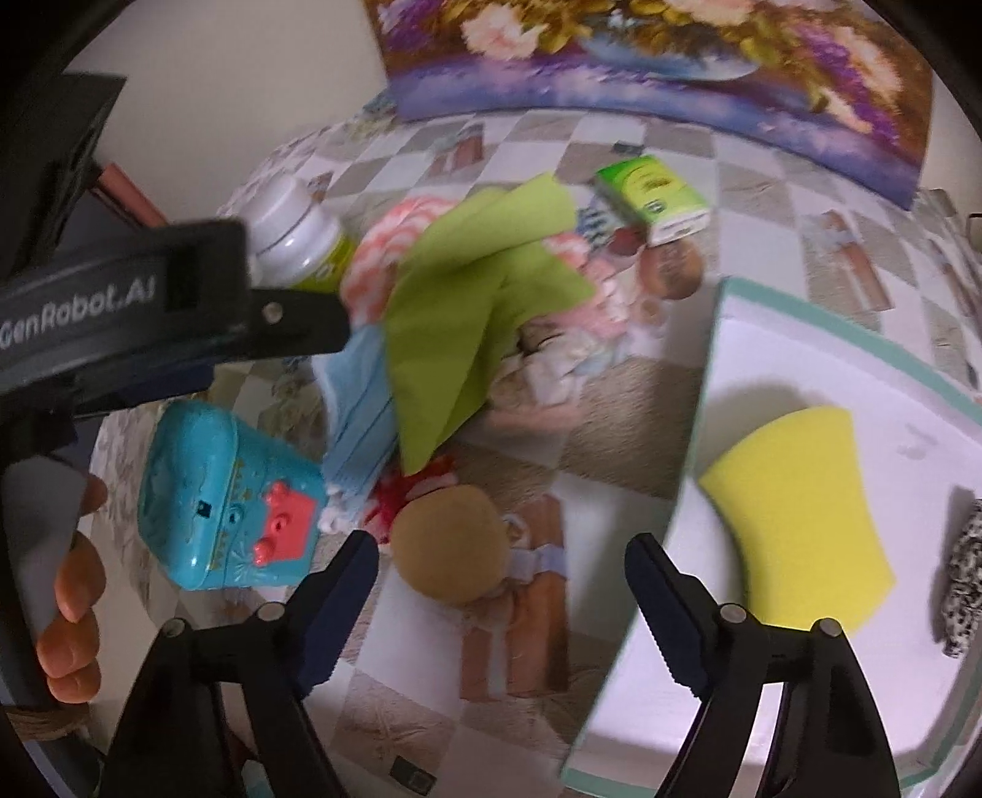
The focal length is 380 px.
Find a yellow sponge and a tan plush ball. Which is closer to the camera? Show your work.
Yellow sponge: at (785, 488), depth: about 10.8 cm
Tan plush ball: at (452, 547), depth: about 14.3 cm
Compare the depths: 10.8 < 14.3
Answer: yellow sponge
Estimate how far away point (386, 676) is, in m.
0.156
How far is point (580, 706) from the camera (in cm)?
13.2
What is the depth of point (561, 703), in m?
0.135
